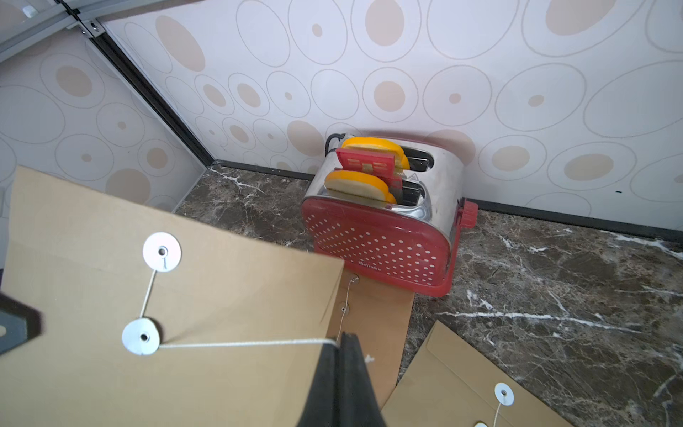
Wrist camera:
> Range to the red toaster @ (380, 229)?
330 mm.
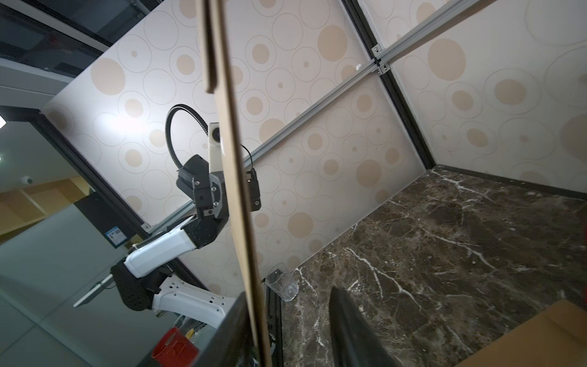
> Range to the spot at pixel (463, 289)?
397 mm.
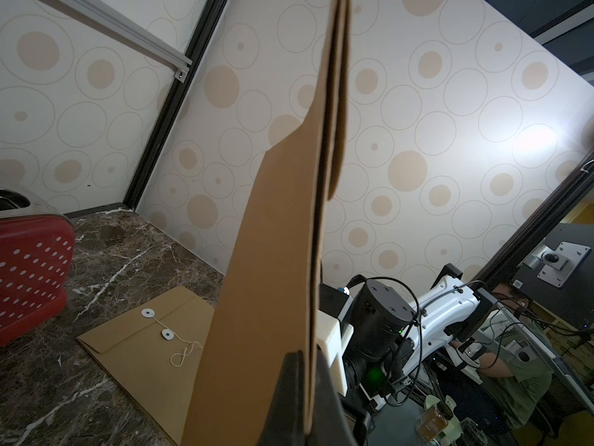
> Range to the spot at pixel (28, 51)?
412 mm.
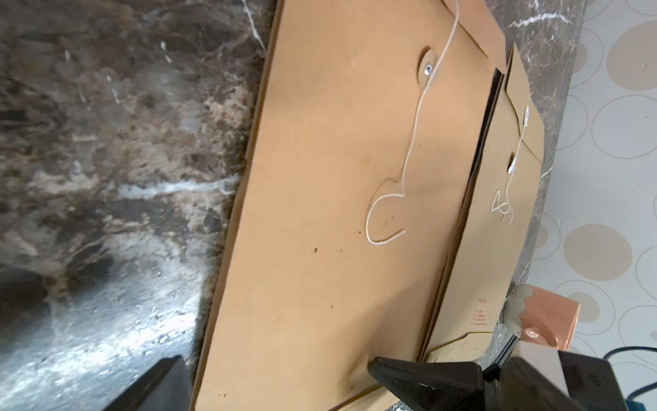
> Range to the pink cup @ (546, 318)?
499 mm.
